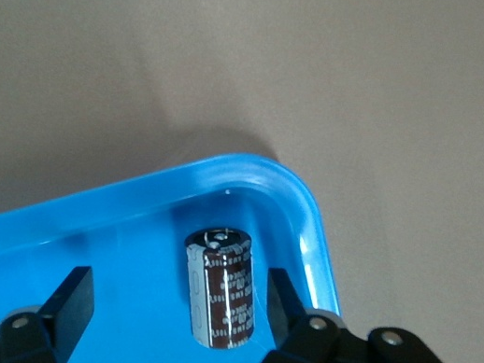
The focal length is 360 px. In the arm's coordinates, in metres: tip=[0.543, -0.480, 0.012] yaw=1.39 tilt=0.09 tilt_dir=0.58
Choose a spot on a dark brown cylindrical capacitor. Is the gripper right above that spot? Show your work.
Dark brown cylindrical capacitor: at (219, 252)
Going straight down, the gripper lands at: (179, 281)
Gap right in the image ≈ 0.017 m
Gap up in the image ≈ 0.026 m
Image right, in the arm's axes = (cos(yaw), sin(yaw)) = (cos(1.39), sin(1.39)) = (0.180, 0.984)
Image up, in the arm's axes = (-sin(yaw), cos(yaw)) = (-0.984, 0.180)
Move = gap right × image right + gap up × image up = 0.017 × (0.180, 0.984) + 0.026 × (-0.984, 0.180) = (-0.023, 0.021) m
New position = tip + move = (0.543, -0.480) + (-0.023, 0.021) = (0.520, -0.459) m
Distance to move = √((-0.023)² + 0.021²) = 0.031 m
Lined up (within 0.02 m)? 0.031 ≥ 0.02, so no
